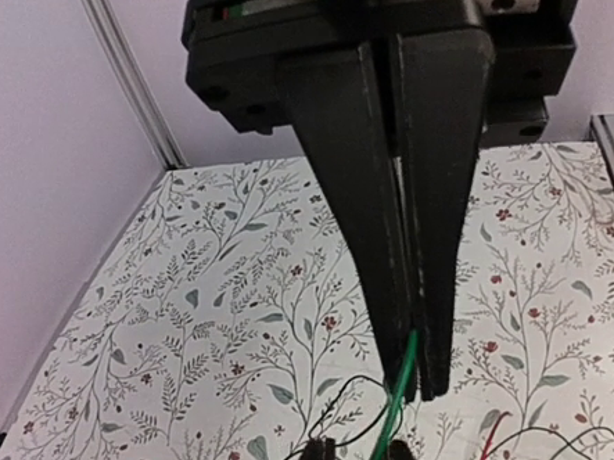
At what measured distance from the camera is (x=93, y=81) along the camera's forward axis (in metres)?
0.693

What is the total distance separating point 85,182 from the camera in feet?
2.250

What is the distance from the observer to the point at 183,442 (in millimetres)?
420

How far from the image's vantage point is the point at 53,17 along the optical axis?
0.601 metres

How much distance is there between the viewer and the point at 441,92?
3.48 inches

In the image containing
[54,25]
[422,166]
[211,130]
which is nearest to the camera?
[422,166]

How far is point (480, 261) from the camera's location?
47.6 cm

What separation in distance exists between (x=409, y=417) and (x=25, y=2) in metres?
0.718

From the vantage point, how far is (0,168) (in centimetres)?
54.0

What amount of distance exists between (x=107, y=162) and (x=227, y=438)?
50.9 cm

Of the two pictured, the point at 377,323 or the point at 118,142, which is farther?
the point at 118,142

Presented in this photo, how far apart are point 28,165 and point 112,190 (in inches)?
6.91

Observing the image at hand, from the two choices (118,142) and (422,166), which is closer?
(422,166)

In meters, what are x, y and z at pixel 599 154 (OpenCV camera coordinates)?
(0.384, -0.099, 0.535)

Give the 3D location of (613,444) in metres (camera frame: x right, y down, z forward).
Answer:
(0.240, 0.175, 0.295)

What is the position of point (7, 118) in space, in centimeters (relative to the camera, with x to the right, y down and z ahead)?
(-41.1, -14.6, 54.6)

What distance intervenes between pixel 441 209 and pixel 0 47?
26.32 inches

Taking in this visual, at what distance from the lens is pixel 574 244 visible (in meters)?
0.450

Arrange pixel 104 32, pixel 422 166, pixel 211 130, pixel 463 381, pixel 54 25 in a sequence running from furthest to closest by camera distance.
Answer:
pixel 211 130, pixel 104 32, pixel 54 25, pixel 463 381, pixel 422 166

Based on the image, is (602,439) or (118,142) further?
(118,142)

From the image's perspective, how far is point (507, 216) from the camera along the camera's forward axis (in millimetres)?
510

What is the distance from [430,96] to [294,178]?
0.601 m

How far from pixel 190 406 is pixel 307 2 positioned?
1.436ft
